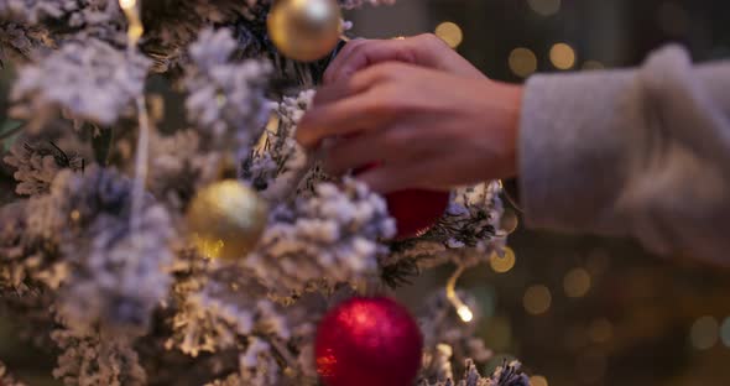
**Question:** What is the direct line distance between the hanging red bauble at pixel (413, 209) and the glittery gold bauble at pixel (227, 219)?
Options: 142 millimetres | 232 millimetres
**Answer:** 142 millimetres

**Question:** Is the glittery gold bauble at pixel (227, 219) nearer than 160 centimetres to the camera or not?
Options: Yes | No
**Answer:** Yes

